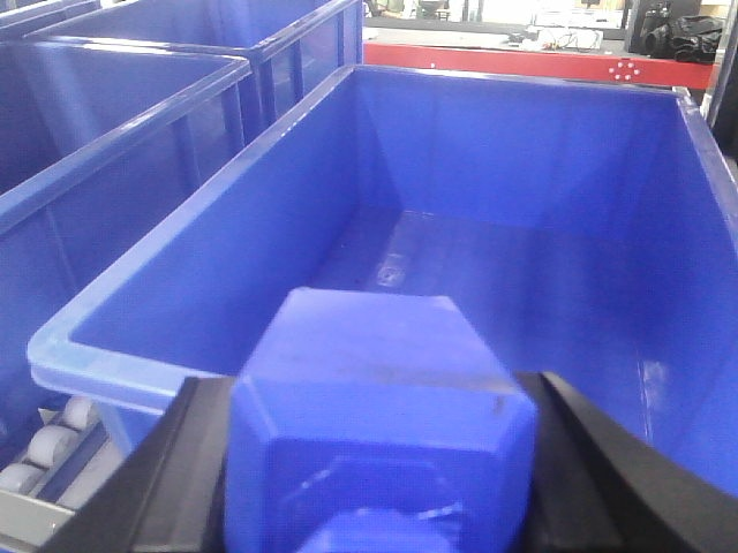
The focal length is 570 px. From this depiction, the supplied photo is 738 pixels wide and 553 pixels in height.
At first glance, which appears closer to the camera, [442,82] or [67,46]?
[442,82]

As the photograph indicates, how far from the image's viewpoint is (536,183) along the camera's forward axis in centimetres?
61.1

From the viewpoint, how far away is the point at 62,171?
1.380ft

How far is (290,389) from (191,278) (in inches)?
12.38

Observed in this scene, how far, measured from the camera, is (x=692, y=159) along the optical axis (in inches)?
17.31

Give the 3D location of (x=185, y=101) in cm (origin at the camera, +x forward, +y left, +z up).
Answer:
(53.7, 17.2, 14.6)

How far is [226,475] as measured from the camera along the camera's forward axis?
7.6 centimetres

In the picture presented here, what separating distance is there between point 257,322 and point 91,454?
0.526 ft

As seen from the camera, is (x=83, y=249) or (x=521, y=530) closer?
(x=521, y=530)

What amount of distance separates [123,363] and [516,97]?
45.7 centimetres

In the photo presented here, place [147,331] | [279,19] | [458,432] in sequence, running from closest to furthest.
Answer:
[458,432] < [147,331] < [279,19]

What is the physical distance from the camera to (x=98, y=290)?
11.94 inches

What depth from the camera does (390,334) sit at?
9.3cm

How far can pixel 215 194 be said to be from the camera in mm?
390

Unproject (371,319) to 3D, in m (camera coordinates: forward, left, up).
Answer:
(0.102, -0.001, -0.011)

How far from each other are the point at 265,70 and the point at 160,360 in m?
0.441

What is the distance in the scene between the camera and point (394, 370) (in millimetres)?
79

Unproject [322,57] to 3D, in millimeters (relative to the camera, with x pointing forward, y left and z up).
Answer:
(861, 70, 302)

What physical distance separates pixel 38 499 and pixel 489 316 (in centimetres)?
37.4

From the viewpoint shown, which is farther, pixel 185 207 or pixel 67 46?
pixel 67 46

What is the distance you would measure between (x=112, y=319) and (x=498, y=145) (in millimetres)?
433

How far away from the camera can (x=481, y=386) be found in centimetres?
7.5

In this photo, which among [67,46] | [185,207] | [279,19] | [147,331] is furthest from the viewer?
[279,19]
